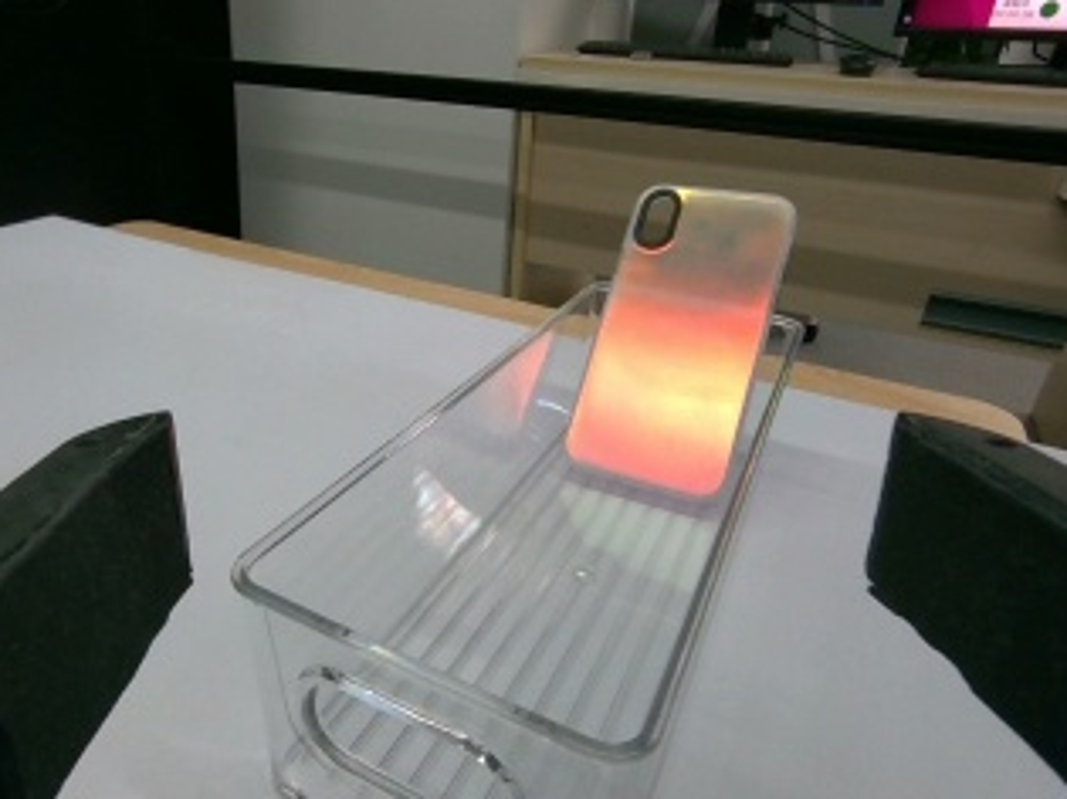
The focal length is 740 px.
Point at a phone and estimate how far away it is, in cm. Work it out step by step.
Position in the image: (679, 350)
Opposite edges: (640, 478), (722, 192)
Span in the image = √((722 - 640)² + (478 - 192)²) = 298 px
Physical span ≈ 14.0 cm
Distance = focal length · physical span / span in the image = 740 · 14.0 / 298 = 34.8 cm
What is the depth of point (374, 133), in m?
1.678
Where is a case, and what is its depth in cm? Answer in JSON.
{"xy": [482, 587], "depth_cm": 26.7}
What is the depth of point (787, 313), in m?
1.427
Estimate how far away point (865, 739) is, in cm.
21.4
